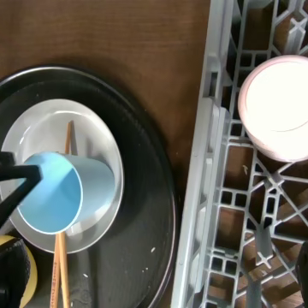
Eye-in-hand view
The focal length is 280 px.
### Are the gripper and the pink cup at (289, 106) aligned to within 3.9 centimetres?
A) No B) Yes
A

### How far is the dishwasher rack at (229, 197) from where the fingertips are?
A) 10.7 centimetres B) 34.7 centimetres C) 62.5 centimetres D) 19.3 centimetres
D

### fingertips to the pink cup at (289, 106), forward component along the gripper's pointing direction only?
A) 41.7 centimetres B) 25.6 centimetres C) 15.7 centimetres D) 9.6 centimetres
D

